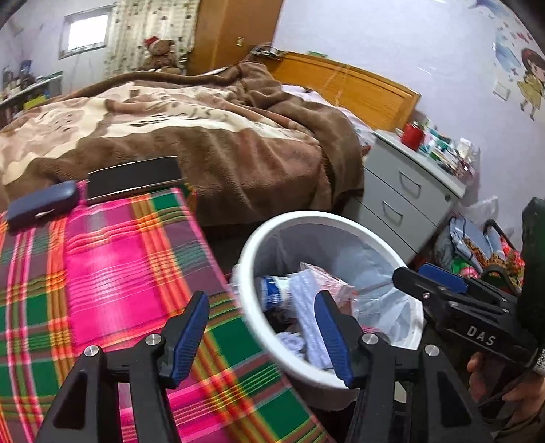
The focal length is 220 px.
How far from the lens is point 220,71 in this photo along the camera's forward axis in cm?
126.3

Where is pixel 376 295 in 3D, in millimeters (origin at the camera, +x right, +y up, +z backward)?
(155, -107, -293)

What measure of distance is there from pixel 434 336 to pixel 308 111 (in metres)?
1.08

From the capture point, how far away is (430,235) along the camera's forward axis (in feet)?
2.12

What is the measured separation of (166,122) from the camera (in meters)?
0.56

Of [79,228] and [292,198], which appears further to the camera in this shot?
[292,198]

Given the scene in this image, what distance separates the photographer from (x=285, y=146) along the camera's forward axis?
0.66m

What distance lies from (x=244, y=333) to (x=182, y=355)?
113 mm

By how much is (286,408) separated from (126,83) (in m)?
1.54

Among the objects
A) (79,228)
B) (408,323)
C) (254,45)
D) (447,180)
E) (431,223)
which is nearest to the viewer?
(79,228)

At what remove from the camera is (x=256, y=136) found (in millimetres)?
601

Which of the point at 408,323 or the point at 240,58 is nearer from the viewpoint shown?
the point at 408,323

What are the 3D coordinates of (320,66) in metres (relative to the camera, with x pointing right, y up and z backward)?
(0.318, 1.017, -1.191)

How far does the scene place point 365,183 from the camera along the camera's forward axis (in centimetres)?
81.2

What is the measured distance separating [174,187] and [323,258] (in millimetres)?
246

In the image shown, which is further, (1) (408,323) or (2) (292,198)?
(2) (292,198)

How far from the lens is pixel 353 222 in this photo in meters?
0.32

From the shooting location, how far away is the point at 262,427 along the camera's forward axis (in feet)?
0.37

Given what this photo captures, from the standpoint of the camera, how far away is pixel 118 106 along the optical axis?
0.66 metres

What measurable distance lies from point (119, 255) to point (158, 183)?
0.12 m

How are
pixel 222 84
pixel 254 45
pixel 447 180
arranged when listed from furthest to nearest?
1. pixel 254 45
2. pixel 222 84
3. pixel 447 180

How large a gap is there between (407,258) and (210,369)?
0.82m

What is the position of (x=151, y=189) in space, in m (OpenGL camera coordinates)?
(-0.167, 0.047, -0.277)
